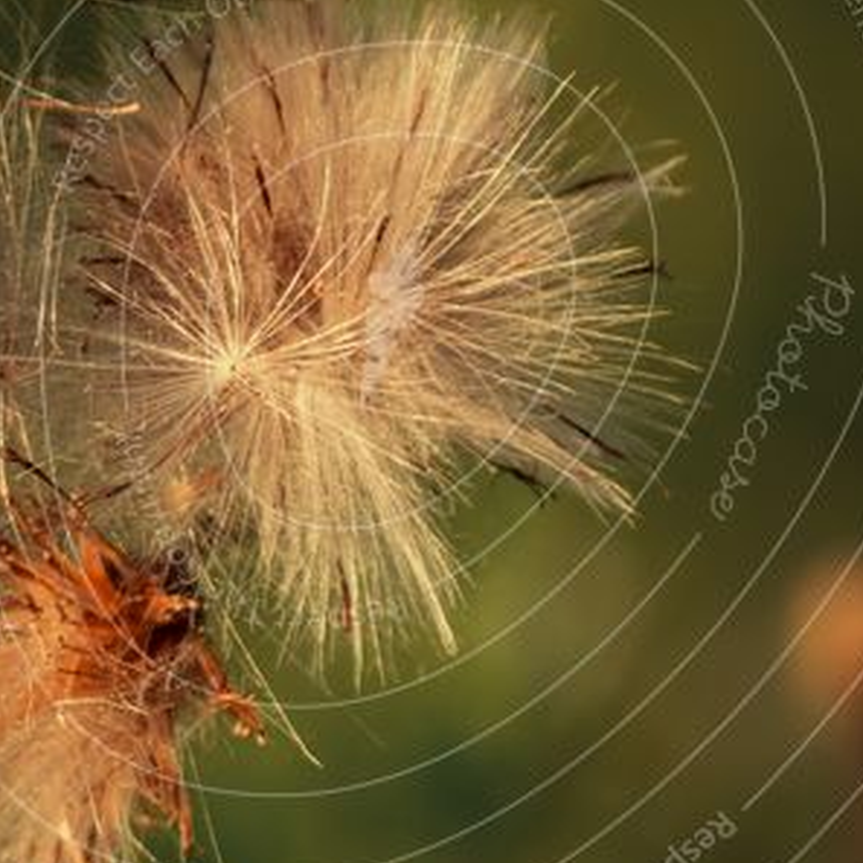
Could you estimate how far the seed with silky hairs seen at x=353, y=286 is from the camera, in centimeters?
13.8 centimeters

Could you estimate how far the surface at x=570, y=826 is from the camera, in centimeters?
14.4 centimeters

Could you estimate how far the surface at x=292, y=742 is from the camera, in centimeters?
14.2 centimeters

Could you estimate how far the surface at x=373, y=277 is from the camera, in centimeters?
13.8 centimeters

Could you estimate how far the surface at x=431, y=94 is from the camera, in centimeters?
13.9 centimeters

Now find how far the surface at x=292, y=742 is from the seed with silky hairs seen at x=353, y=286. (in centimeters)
2.1 centimeters

